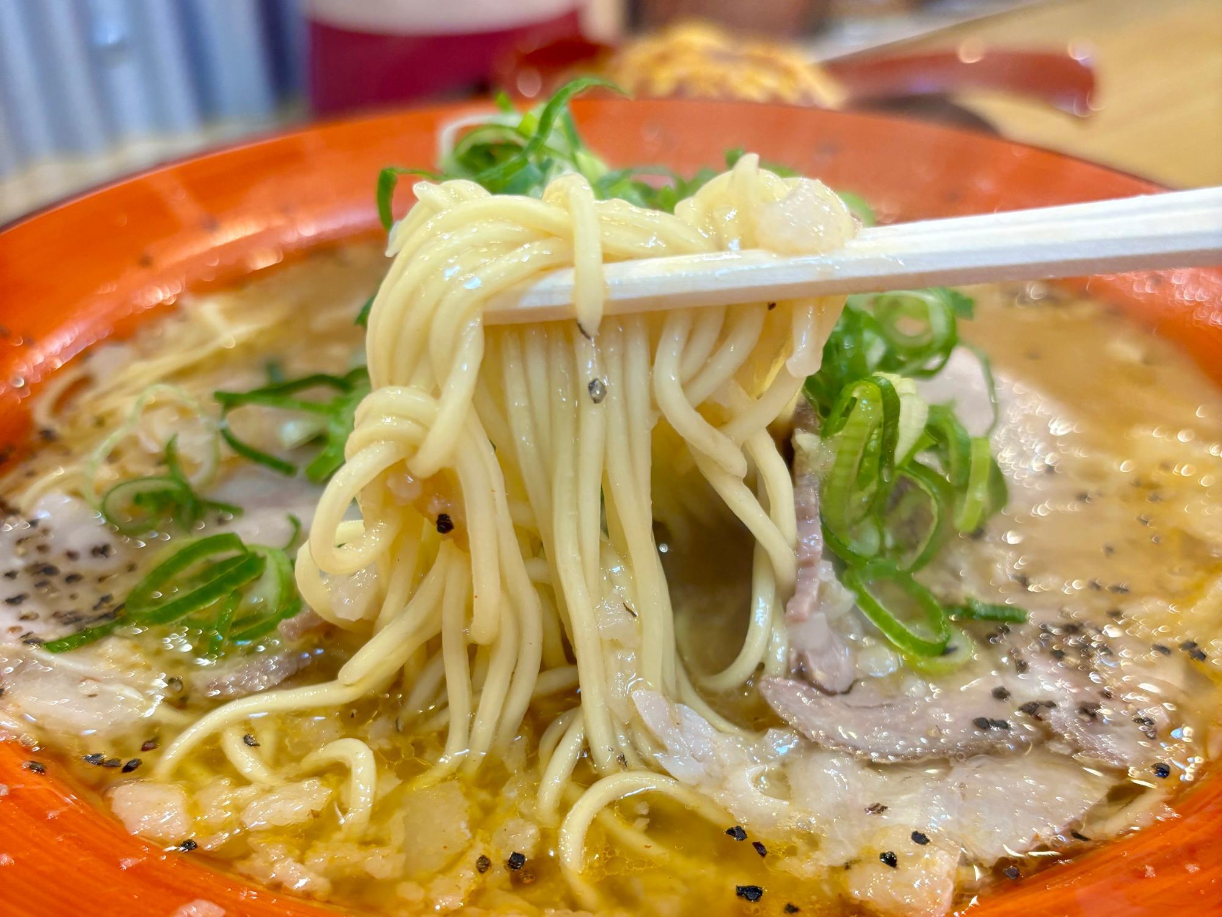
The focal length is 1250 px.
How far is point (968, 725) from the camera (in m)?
0.188
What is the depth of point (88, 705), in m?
0.187
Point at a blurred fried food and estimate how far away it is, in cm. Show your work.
Location: (721, 68)
Edges: (613, 56), (843, 90)
Size in the image = √((843 − 613)² + (90 − 56)²) = 232 px
True size ≈ 6.9 cm
Depth = focal length × true size / size in the image = 1250 × 6.9 / 232 = 37.2 cm
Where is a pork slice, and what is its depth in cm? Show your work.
Location: (1002, 703)
Edges: (782, 718), (1174, 688)
Size in the image = √((1174 − 782)² + (718 − 688)²) = 393 px
True size ≈ 6.0 cm
Depth = focal length × true size / size in the image = 1250 × 6.0 / 393 = 19.1 cm
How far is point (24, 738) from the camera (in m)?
0.180
